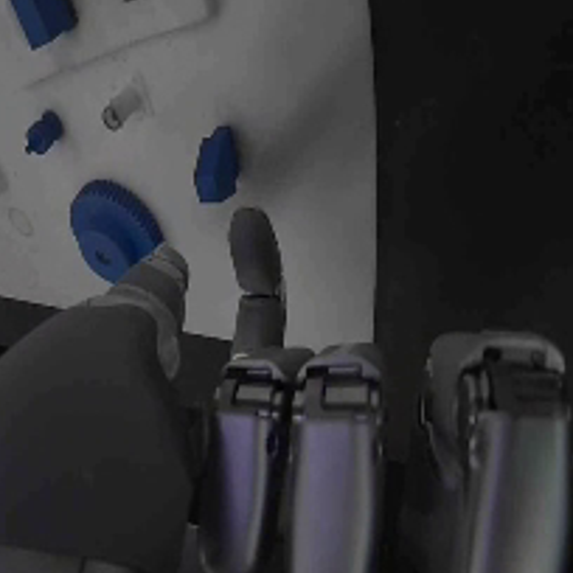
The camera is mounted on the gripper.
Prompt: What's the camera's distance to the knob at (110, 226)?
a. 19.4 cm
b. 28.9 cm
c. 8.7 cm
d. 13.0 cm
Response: a. 19.4 cm

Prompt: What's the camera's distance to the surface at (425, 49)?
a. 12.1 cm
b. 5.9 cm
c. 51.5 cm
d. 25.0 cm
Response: a. 12.1 cm

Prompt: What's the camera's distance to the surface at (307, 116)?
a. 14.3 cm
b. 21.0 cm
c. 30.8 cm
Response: a. 14.3 cm

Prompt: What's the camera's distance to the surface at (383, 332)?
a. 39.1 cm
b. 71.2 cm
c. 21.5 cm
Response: c. 21.5 cm

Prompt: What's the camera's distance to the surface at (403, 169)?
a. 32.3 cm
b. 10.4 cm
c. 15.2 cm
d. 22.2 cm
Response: c. 15.2 cm

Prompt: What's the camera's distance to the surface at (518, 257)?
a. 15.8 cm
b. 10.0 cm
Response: a. 15.8 cm

